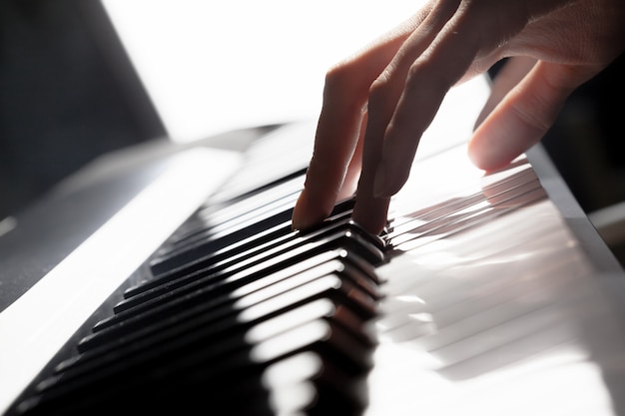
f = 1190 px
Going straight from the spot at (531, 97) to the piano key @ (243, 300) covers 15.8cm.
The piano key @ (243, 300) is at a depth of 33.6cm.
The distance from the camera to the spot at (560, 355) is 27.0cm.
